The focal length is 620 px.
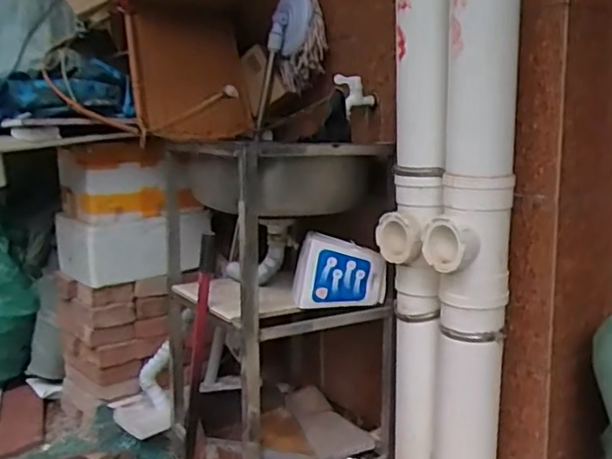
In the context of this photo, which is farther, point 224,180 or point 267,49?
point 267,49

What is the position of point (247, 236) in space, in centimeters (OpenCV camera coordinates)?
(-10.2, 1.1, 109.5)

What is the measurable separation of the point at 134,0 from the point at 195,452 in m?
0.922

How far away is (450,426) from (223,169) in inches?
26.25

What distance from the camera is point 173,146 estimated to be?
4.501ft

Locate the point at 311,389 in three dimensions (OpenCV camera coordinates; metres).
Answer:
(0.014, 0.416, 1.622)

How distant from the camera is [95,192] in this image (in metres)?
1.455

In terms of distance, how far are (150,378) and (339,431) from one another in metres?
0.455

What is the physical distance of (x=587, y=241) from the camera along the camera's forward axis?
3.477 feet

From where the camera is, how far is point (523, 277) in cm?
106.4

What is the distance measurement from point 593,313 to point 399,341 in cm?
35.9

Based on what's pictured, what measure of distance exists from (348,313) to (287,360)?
0.413m

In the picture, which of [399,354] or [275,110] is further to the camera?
[275,110]

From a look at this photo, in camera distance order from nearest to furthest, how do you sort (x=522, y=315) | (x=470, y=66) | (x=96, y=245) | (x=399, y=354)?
(x=470, y=66) → (x=522, y=315) → (x=399, y=354) → (x=96, y=245)

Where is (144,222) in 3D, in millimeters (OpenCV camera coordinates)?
(-384, -18, 1509)

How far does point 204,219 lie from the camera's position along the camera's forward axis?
1501mm

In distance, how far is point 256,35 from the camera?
1.455m

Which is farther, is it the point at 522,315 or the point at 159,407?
the point at 159,407

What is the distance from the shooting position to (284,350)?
159.4cm

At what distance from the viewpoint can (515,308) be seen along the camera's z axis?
3.545ft

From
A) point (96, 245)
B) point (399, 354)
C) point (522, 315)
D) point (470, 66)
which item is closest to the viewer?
point (470, 66)

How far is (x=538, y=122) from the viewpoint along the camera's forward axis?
0.998m

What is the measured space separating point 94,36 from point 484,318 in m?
1.069
